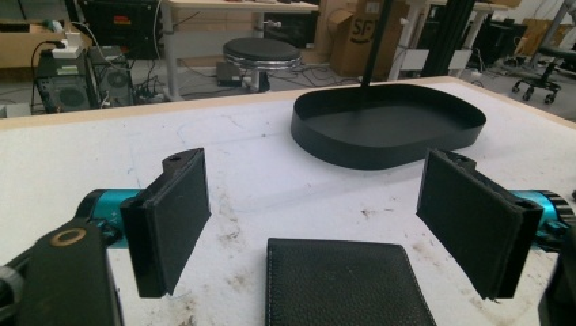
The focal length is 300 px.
Estimate how far the point at column 48, row 64 lies from the point at column 171, row 26 in the physical scene.
A) 28.1 centimeters B) 58.6 centimeters C) 13.4 centimeters
-> B
Please give distance of the point at column 29, row 201 from the wallet @ column 347, row 284.
A) 8.4 centimeters B) 14.5 centimeters C) 25.0 centimeters
-> C
In this image, is the point at column 88, row 169 over 20 centimeters away from the camera?
A) No B) Yes
-> B
Can you tell me whether the point at column 171, row 26 or the wallet @ column 347, row 284 is closer to the camera?
A) the point at column 171, row 26 B) the wallet @ column 347, row 284
-> B
How far away does the point at column 215, row 75 sit from the point where this was shot?
A) 227.1 centimeters B) 156.7 centimeters
-> A
